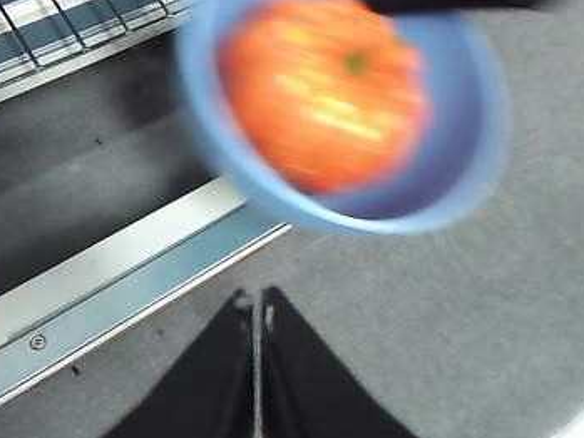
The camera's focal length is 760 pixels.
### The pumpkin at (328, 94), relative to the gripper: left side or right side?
From what I can see, right.

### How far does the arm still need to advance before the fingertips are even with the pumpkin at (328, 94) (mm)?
174 mm or so.

